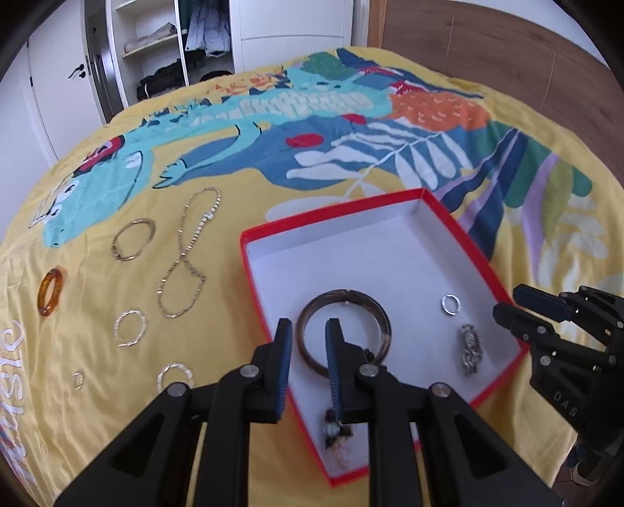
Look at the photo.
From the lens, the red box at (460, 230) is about 20.6 cm away.
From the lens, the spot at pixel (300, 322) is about 18.5 cm away.
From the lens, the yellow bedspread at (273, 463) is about 12.6 cm away.
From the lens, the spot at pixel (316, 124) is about 39.6 cm away.
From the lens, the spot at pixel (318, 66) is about 68.9 cm away.
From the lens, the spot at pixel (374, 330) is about 18.8 cm away.
